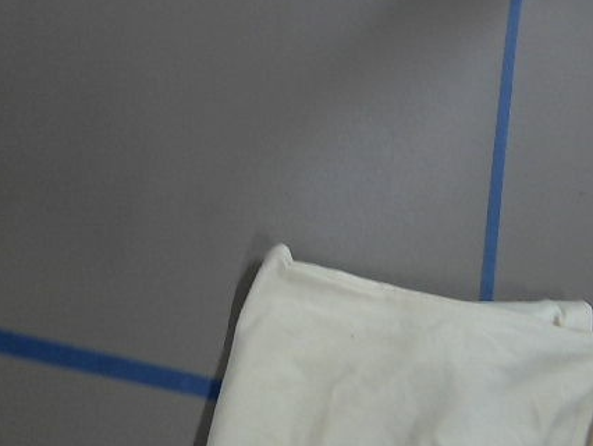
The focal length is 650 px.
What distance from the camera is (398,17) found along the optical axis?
41.7cm

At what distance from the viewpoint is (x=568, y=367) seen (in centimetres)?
39.5

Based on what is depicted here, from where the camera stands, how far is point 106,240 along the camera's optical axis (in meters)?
0.311

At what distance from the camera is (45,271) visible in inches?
11.71

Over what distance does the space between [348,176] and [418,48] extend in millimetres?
111

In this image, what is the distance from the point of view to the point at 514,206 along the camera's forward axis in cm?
41.5

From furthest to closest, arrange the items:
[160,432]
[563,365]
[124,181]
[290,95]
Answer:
[563,365], [290,95], [124,181], [160,432]

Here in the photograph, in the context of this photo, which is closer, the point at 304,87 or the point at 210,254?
the point at 210,254

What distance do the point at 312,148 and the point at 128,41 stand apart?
0.111m

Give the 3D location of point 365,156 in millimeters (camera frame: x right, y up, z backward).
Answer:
(41, 39, -378)

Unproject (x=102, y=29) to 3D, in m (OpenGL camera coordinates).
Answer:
(-0.098, 0.098, -0.336)

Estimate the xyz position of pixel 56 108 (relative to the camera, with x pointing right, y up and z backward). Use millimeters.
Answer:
(-114, 55, -318)

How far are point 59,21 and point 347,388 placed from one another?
234mm

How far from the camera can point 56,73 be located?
1.057ft

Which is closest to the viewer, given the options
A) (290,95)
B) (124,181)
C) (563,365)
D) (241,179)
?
(124,181)

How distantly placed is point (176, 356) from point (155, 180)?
0.086m

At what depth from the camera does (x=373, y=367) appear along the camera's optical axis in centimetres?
34.3

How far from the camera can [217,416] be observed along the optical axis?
0.992ft

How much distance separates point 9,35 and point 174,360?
173 mm

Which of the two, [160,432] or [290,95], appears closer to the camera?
[160,432]

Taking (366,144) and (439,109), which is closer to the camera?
(366,144)

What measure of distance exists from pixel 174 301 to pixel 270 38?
16.2 cm

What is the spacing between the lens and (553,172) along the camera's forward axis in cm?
43.8
